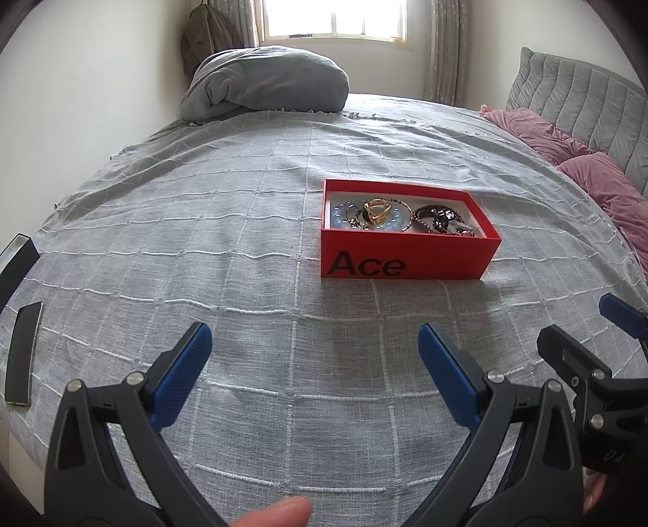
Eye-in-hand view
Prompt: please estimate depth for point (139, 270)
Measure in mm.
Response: 245 millimetres

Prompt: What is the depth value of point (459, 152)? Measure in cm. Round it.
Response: 53 centimetres

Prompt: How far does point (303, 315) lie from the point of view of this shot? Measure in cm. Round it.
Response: 21 centimetres

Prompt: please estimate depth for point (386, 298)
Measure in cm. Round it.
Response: 22 centimetres

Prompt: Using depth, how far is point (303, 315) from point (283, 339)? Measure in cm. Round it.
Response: 3 centimetres

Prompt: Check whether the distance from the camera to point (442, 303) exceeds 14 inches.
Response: no

